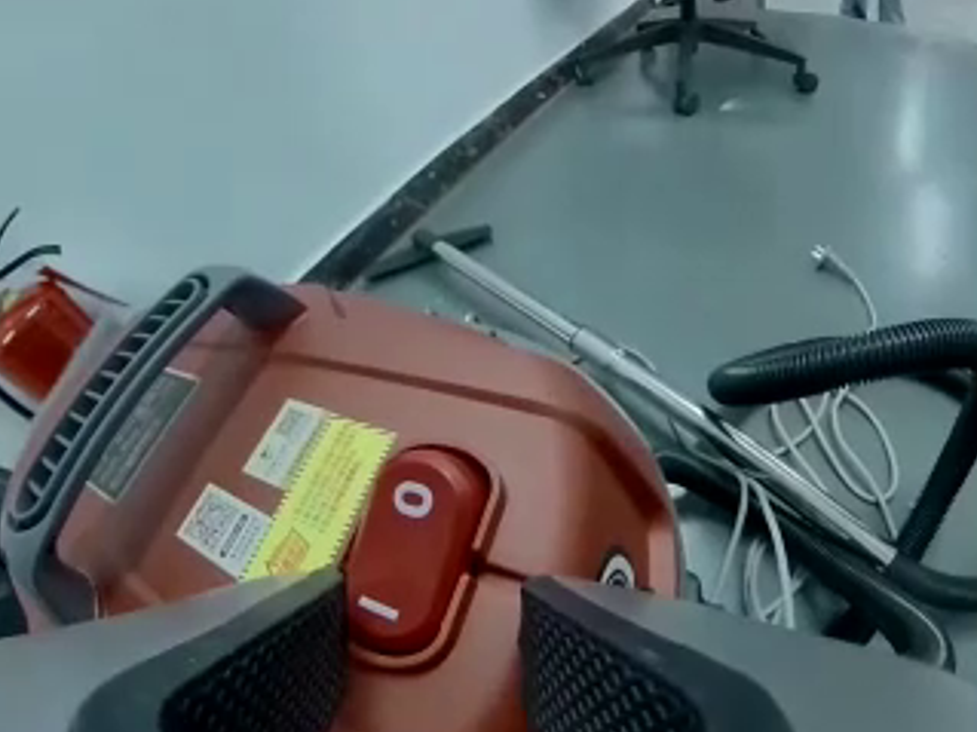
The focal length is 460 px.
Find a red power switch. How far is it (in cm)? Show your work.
Location: (414, 552)
Endpoints: (386, 662), (440, 448)
Size in pixels = √((440 - 386)² + (662 - 448)²) = 221 px
Physical size ≈ 5.9 cm
Depth = focal length × physical size / size in pixels = 460 × 5.9 / 221 = 12.3 cm
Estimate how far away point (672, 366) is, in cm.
60.3
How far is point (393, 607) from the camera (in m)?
0.11
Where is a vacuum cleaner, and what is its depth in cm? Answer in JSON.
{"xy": [218, 433], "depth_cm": 15.1}
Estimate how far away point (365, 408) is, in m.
0.15
